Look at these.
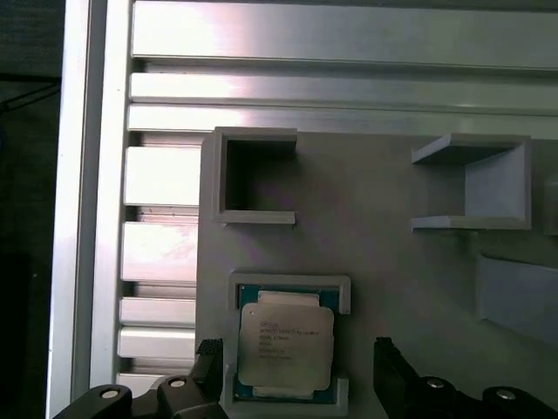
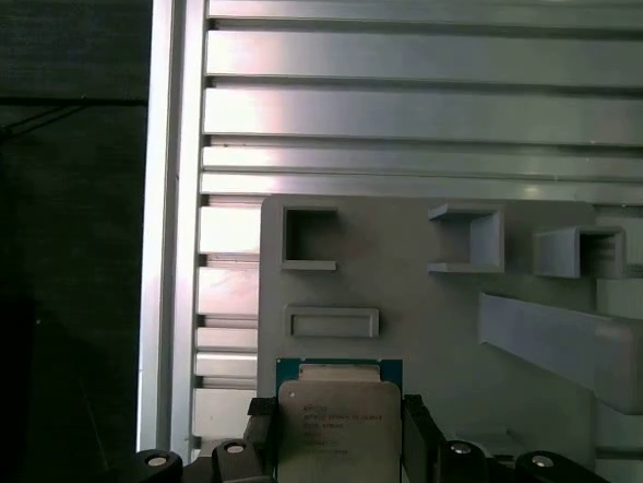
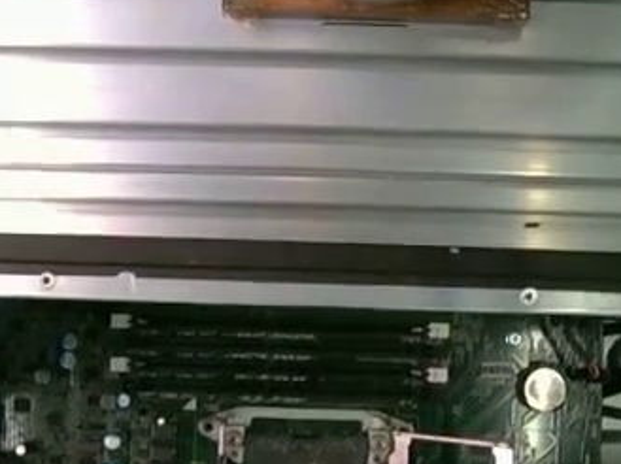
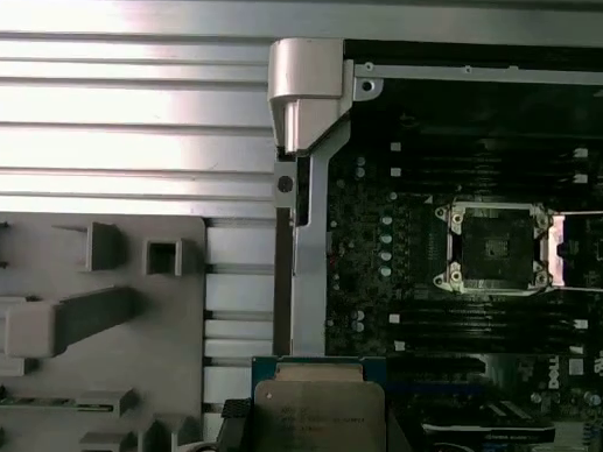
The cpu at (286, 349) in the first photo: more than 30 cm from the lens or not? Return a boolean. False
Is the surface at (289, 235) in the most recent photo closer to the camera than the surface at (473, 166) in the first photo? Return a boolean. False
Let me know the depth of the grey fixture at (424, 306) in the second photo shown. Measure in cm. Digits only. 27.9
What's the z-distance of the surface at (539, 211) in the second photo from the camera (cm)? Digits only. 28.3
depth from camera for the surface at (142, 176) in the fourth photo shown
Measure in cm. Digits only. 40.0
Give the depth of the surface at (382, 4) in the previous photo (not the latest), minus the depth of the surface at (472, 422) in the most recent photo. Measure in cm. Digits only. 8.3
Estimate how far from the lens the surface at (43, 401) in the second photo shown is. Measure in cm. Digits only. 110.1
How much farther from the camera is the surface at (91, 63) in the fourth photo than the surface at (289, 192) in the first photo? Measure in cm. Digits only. 22.9
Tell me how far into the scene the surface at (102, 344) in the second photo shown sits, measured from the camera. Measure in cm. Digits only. 111.1
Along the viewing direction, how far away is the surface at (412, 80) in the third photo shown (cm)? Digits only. 40.2
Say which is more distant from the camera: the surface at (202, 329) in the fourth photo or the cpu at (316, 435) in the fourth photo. surface at (202, 329) in the fourth photo
